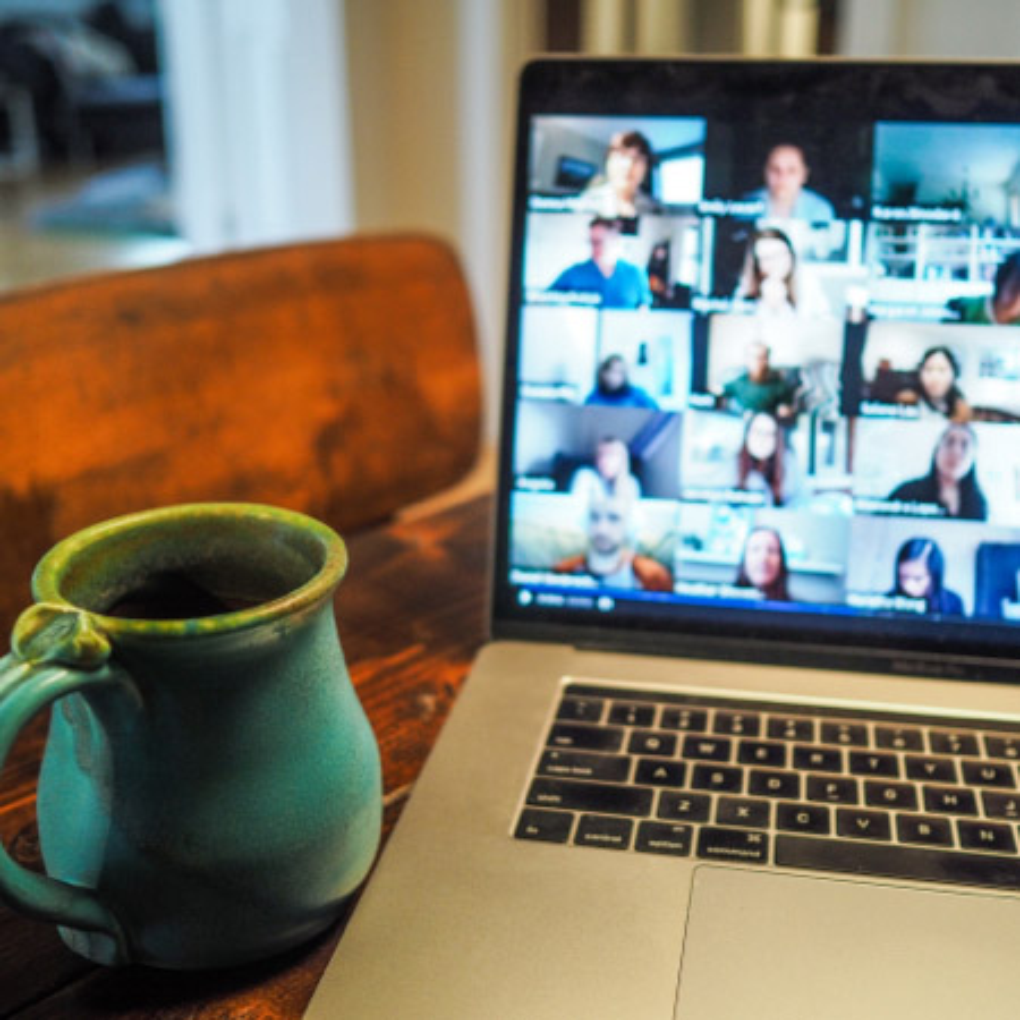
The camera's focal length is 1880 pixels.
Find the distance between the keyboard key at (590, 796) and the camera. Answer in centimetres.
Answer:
59.2
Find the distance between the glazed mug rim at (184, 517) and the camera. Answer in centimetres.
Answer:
55.9
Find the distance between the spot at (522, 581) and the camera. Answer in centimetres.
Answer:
68.5
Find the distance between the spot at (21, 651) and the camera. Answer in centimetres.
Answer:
48.7
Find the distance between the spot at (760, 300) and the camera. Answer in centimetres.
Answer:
65.9
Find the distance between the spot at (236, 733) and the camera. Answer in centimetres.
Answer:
51.2
